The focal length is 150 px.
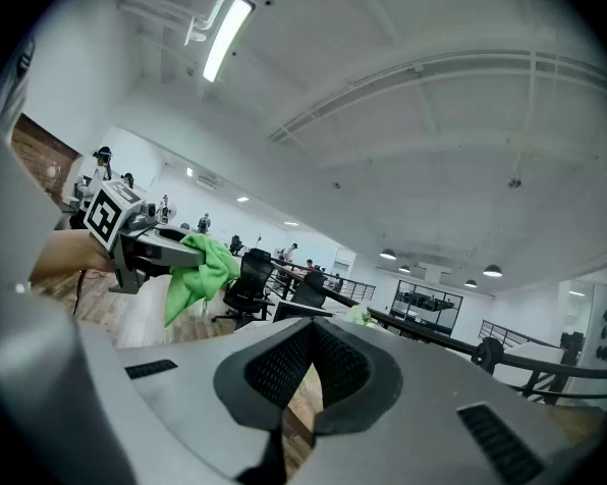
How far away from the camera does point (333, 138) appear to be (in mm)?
2727

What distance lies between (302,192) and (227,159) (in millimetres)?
1992

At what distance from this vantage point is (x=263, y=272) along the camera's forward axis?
8.020 feet

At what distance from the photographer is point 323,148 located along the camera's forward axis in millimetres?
3135

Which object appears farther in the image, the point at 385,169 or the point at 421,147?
the point at 385,169

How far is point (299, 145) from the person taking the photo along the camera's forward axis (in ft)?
10.655

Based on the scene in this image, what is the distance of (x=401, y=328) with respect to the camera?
106.1 centimetres

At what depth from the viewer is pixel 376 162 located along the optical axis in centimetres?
287.7

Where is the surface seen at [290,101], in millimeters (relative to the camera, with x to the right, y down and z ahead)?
(-244, -2336, 2025)

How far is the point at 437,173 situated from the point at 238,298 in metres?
4.202

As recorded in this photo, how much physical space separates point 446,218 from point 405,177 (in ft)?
6.376

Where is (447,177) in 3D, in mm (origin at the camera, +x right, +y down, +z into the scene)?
(2848, -1305, 2204)

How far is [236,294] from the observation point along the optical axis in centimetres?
217.1

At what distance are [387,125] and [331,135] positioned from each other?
111.3cm

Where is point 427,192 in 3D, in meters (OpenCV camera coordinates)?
(2.872, -1.191, 2.875)

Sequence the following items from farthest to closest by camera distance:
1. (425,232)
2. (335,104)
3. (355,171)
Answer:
(425,232)
(355,171)
(335,104)

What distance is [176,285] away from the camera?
0.638 ft

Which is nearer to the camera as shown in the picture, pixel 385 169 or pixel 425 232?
pixel 385 169

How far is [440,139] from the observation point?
1.616 m

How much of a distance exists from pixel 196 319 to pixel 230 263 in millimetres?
2368

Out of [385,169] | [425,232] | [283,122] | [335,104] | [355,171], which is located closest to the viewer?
[335,104]

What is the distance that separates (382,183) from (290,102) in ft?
8.979

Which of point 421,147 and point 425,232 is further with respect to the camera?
point 425,232
